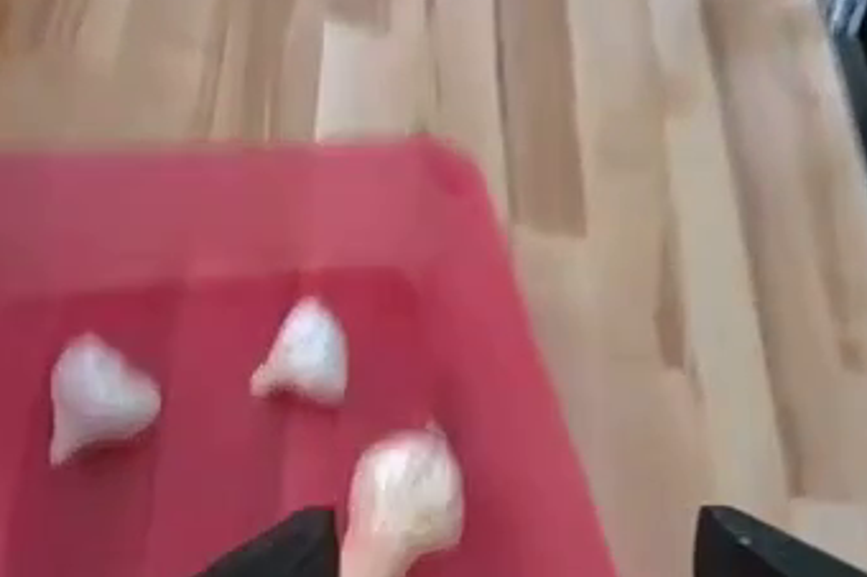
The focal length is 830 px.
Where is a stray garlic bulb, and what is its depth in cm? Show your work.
Position in the image: (307, 363)
Edge pixels: (297, 392), (310, 298)
Span in pixels = sqrt((310 - 297)**2 + (392 - 298)**2) = 95 px
Physical span ~ 3.6 cm
Depth = focal length * physical span / span in pixels = 830 * 3.6 / 95 = 31.5 cm
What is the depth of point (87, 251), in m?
0.30
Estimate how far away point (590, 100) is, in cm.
44.1
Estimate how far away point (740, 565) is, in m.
0.09
